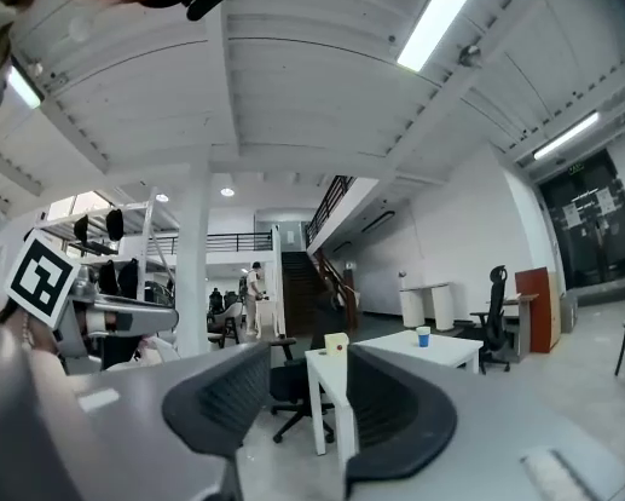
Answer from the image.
Input: Depth estimate for pixel <387, 200>, please. I need it in meters. Reply in plain English.
Output: It's roughly 3.67 metres from the lens.
Input: the camera and pixel <283, 307> less than 1.6 metres apart?
Output: nope
Input: What's the camera's distance to pixel <416, 346> in meters? Reply in plain English.
Output: Close to 0.87 metres.
Input: In terms of distance to the camera, which is greater: pixel <247, 199> or pixel <198, 340>? Reply in plain English.
Output: That would be pixel <247, 199>.
